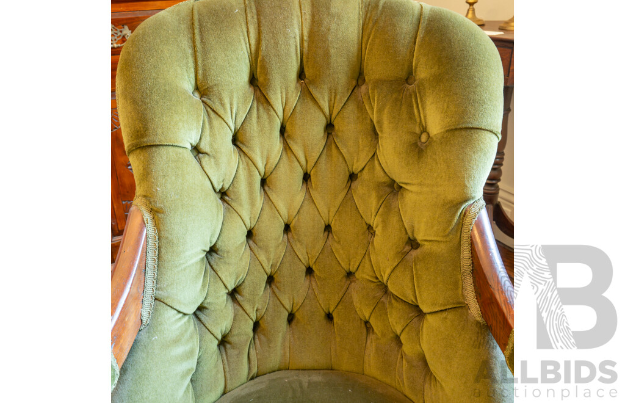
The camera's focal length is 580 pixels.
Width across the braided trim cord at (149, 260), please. 16 mm
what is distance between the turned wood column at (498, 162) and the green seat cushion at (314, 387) 874 mm
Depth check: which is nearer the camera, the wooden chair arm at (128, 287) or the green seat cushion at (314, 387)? the wooden chair arm
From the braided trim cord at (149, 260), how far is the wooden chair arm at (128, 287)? 51 mm
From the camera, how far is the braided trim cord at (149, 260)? 802 mm
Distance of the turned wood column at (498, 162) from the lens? 1514 mm
